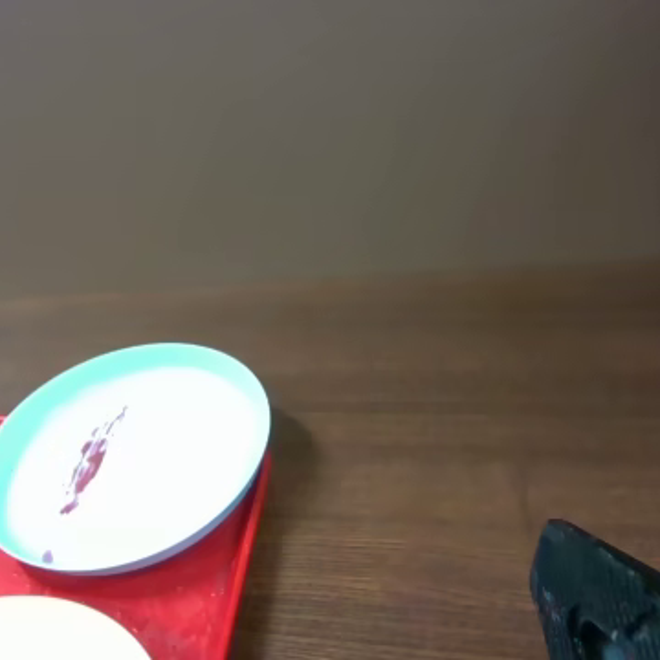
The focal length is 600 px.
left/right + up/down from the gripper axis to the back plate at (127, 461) 7.7 cm to the left, 16.1 cm down
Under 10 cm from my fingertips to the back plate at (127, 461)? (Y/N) N
